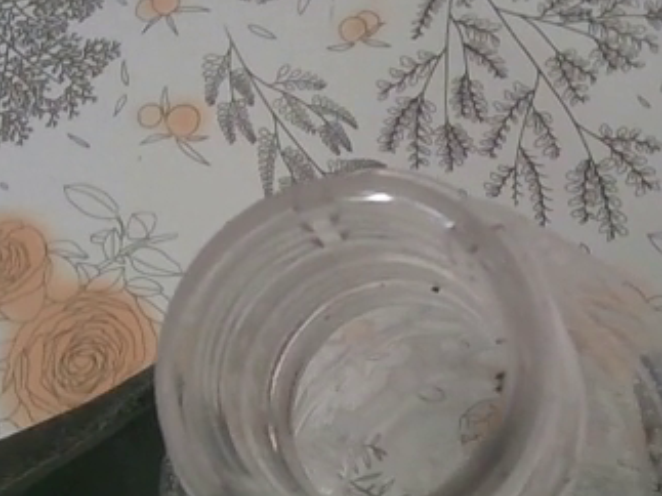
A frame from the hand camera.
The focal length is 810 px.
**Question:** What is the depth separation between the point at (x=179, y=453) and the point at (x=83, y=386), the farther of the two?
(a) 3.2 cm
(b) 4.9 cm
(c) 7.6 cm
(d) 11.6 cm
**Answer:** d

**Question:** Work out how far the point at (x=212, y=48) is from the camera's viewpoint.
(a) 26.7 cm
(b) 18.3 cm
(c) 12.6 cm
(d) 8.7 cm
**Answer:** a

**Question:** How far are the point at (x=542, y=115) and the point at (x=212, y=48) from each other?
(a) 23.1 cm
(b) 5.1 cm
(c) 10.8 cm
**Answer:** c

**Question:** Find the depth of the point at (x=56, y=173).
(a) 26.0 cm
(b) 99.5 cm
(c) 13.3 cm
(d) 50.9 cm
**Answer:** a

**Question:** Tell me how far it is between the point at (x=56, y=173) and the point at (x=152, y=226).
(a) 3.9 cm
(b) 2.6 cm
**Answer:** a

